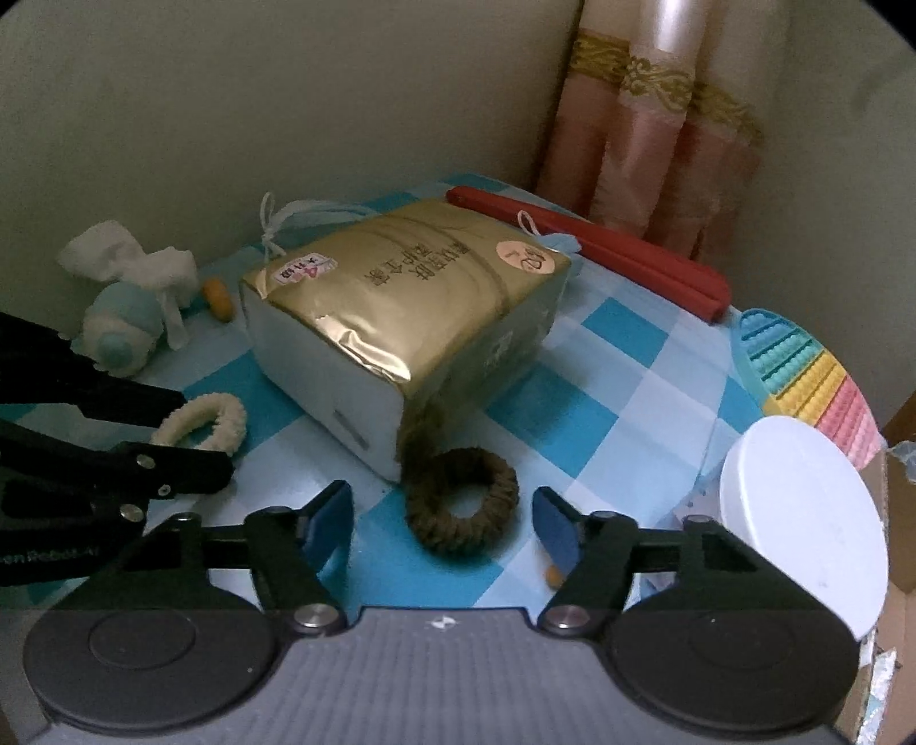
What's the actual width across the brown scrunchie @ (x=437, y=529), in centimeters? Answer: 4.2 cm
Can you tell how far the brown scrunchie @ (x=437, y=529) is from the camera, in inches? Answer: 5.6 in
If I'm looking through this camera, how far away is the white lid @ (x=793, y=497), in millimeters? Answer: 104 mm
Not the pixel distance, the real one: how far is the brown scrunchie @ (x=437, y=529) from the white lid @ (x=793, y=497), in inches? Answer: 5.0 in
